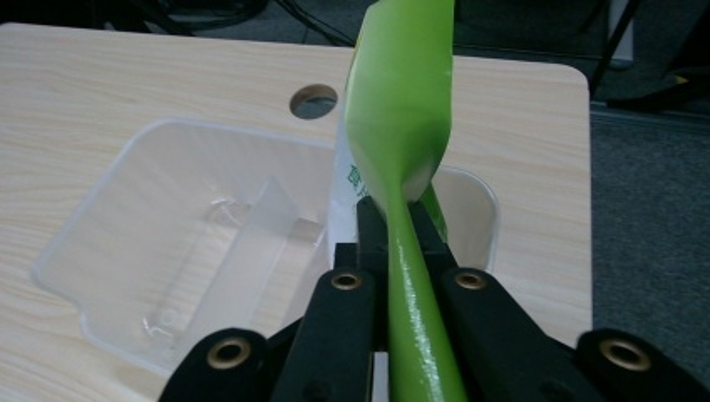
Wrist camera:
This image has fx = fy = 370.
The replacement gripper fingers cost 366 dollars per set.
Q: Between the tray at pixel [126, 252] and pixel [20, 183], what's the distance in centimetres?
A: 22.2cm.
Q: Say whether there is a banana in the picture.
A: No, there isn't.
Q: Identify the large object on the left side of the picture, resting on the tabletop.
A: It is a clear plastic container.
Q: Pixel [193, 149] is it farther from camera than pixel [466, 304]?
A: Yes.
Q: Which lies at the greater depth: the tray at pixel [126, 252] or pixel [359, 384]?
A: The tray at pixel [126, 252].
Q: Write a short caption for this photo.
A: Gripper holding a shiny green packet
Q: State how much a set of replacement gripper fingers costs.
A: A set costs 366 dollars.
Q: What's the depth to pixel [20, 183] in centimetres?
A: 36.6cm.
